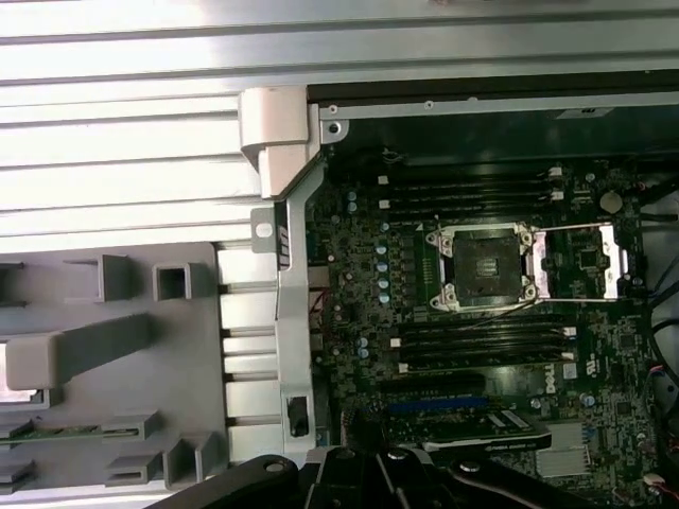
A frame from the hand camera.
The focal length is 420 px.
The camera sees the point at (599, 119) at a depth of 250 mm.
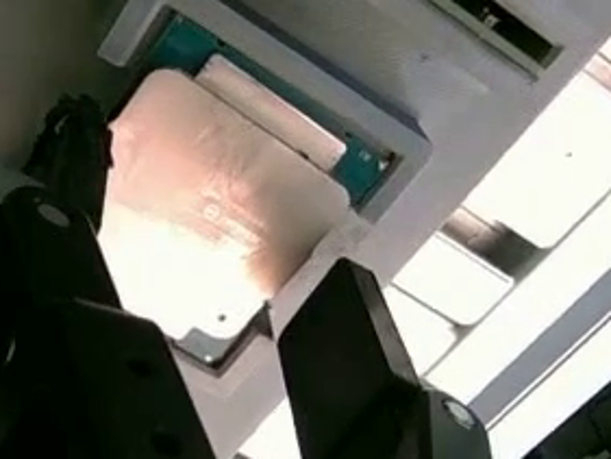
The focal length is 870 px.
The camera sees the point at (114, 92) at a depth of 154 mm.
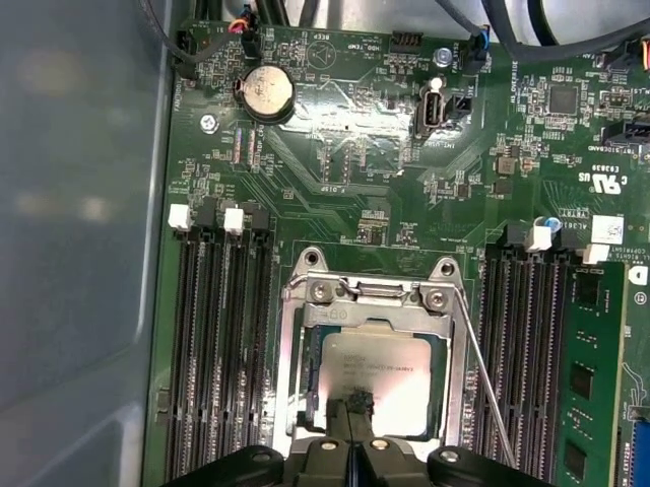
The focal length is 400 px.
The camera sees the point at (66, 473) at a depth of 120 mm.
